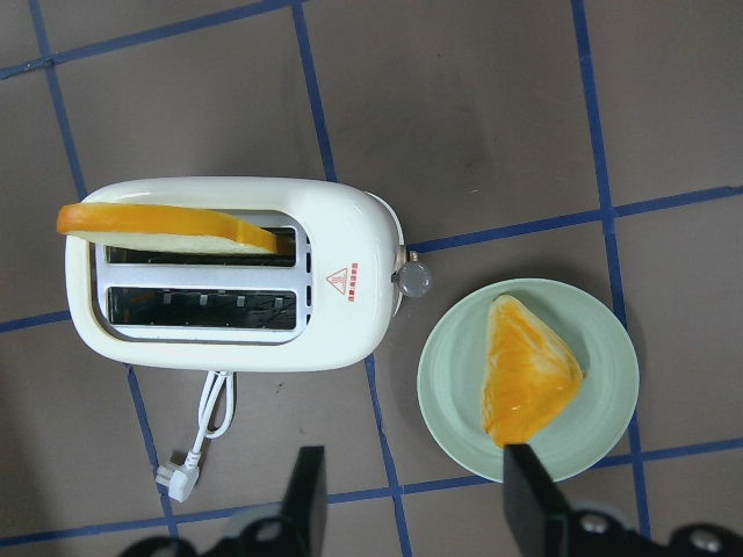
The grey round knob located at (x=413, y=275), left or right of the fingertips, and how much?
To line the gripper up with the grey round knob located at (x=413, y=275), it needs to move 14 millimeters to the right.

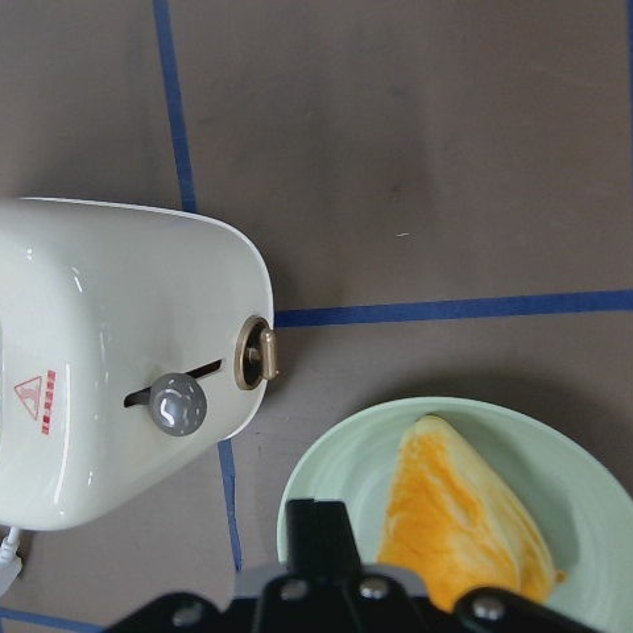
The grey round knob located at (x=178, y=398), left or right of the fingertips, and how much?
To line the gripper up with the grey round knob located at (x=178, y=398), it needs to move 48 millimeters to the left.

